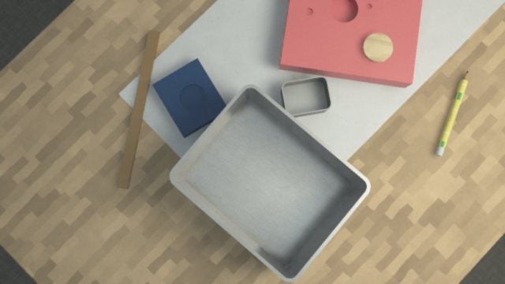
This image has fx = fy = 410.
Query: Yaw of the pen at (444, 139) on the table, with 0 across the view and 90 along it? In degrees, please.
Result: Around 69°
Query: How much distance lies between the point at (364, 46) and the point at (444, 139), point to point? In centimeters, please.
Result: Around 19 centimetres
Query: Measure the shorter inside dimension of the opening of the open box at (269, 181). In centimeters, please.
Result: Around 17 centimetres
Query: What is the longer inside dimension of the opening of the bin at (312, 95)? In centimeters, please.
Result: Around 7 centimetres
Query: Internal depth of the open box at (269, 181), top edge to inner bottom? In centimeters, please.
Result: Around 8 centimetres
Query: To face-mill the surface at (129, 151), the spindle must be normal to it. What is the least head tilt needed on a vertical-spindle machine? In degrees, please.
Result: Around 1°
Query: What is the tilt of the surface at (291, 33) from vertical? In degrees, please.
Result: Around 90°
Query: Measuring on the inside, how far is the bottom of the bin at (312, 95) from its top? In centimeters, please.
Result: Around 3 centimetres
